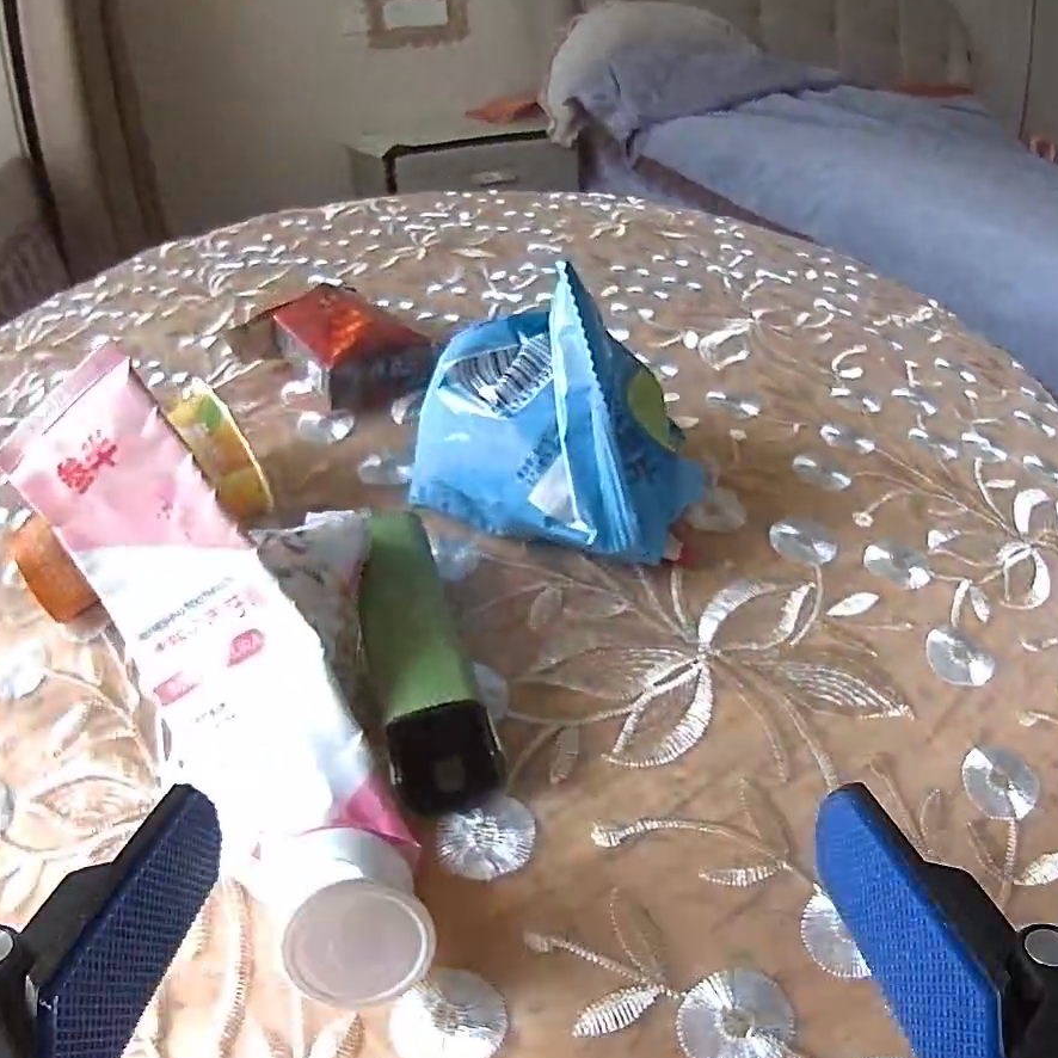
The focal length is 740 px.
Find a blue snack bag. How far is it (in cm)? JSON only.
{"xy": [557, 430], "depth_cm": 19.9}
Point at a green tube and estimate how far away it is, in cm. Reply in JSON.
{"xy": [419, 657], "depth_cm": 17.5}
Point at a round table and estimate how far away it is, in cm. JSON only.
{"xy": [748, 705], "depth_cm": 18.9}
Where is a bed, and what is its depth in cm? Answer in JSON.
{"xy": [1046, 275], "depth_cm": 68.2}
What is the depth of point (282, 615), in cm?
15.2
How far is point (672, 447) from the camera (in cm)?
22.0
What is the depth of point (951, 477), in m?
0.262
